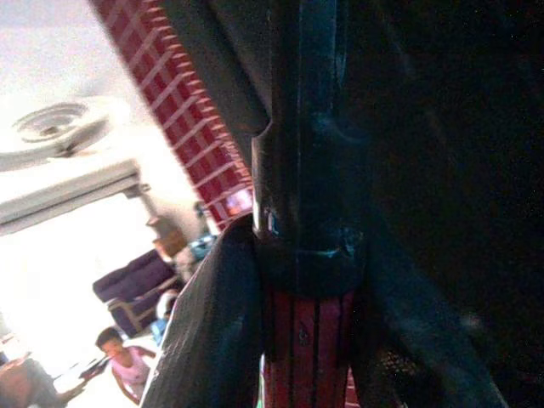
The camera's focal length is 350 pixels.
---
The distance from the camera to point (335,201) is 6.1cm.
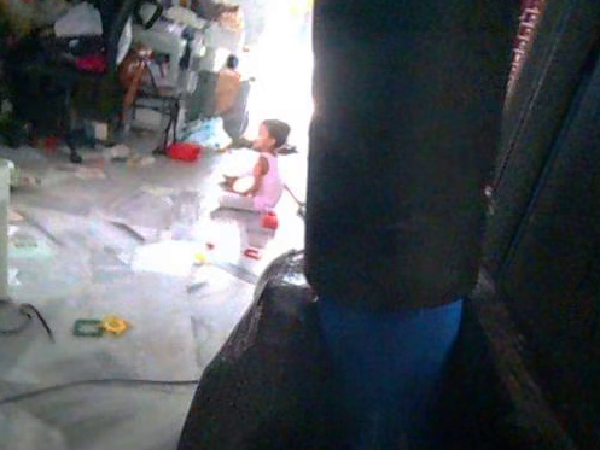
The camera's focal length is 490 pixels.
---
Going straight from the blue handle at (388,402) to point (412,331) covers 1.2cm.
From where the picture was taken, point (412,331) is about 6.3cm away.
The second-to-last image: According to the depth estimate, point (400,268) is 6.5cm from the camera.
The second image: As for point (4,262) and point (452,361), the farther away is point (4,262).
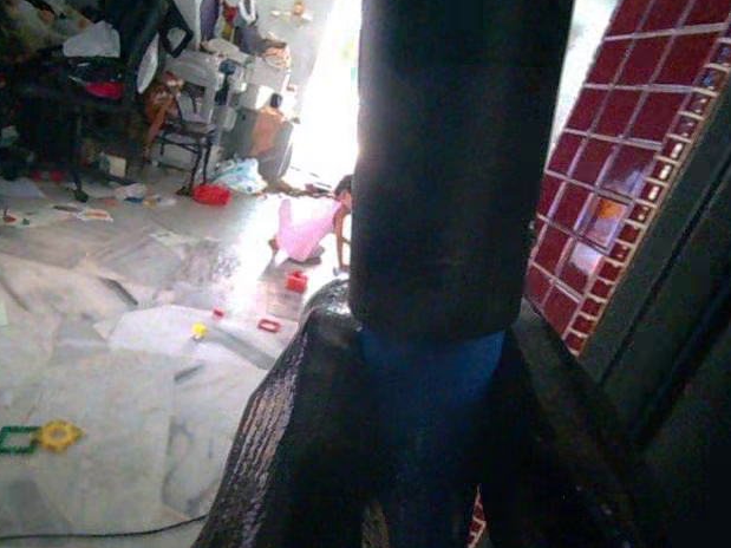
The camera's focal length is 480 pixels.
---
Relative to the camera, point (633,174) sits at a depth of 41.0cm.
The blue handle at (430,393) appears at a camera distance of 6.5cm.
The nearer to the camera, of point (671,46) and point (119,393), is point (671,46).
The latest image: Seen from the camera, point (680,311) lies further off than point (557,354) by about 33.7cm.
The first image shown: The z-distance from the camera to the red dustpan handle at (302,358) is 7.0cm.
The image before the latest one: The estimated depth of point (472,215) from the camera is 6.0cm.
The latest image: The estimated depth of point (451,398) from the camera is 6.6cm.
